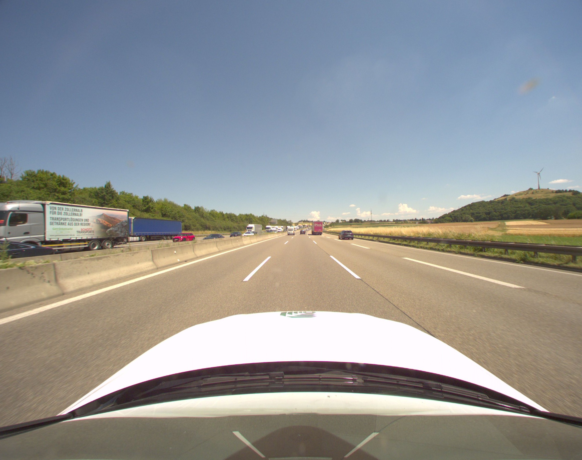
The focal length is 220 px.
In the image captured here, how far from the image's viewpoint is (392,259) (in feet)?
35.1

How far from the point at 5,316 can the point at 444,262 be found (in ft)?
44.1

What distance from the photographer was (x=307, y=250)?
52.5 ft

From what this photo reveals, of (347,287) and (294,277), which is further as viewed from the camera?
(294,277)

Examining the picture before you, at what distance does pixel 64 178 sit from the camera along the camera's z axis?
38.9 meters

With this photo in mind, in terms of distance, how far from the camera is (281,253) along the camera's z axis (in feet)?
47.0

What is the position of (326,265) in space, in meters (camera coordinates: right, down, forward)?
(1.33, 1.54, 9.32)

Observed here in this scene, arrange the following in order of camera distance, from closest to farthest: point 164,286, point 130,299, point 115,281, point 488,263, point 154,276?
1. point 130,299
2. point 164,286
3. point 115,281
4. point 154,276
5. point 488,263

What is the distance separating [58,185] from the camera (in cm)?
3807

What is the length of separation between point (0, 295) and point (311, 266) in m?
8.07

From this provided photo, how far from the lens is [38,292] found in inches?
192

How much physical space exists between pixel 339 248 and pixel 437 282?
11.1m

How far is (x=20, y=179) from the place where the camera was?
140 ft

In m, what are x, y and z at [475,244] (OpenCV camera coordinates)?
(10.31, 0.90, 12.49)

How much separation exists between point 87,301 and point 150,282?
6.01 ft

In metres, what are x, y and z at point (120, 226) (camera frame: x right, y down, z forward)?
(-17.59, -0.18, 21.91)

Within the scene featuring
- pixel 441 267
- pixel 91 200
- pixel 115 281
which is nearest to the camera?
pixel 115 281

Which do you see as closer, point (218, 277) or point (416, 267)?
point (218, 277)

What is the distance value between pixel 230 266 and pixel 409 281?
688 cm

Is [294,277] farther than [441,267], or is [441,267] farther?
[441,267]

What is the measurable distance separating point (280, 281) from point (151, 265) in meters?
5.67

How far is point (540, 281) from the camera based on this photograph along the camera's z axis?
6207 mm

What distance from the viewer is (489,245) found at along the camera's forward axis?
11.6 meters
